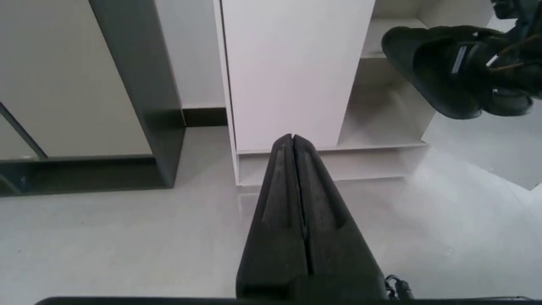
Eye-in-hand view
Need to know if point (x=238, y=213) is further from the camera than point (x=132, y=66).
Yes.

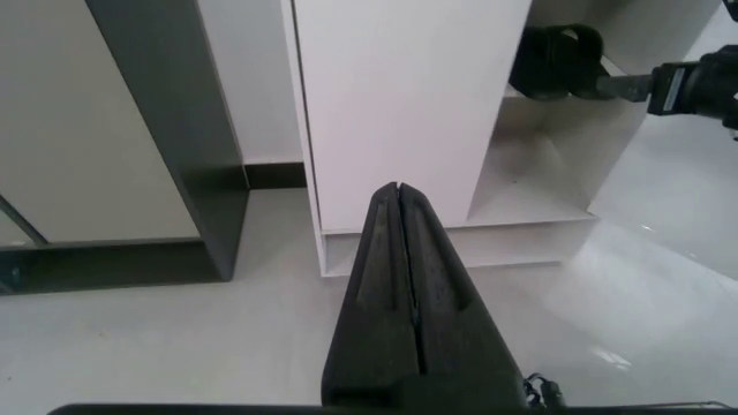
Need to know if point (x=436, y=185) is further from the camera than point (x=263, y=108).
No.

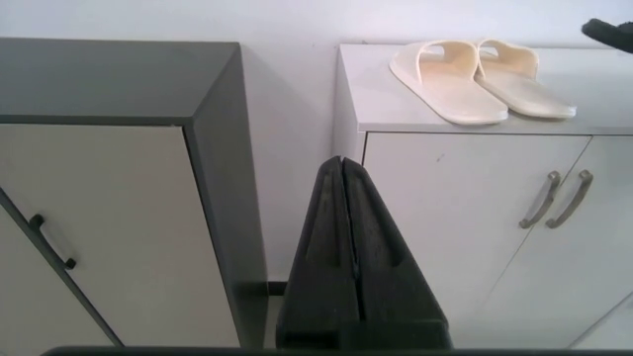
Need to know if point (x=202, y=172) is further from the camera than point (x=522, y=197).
No.

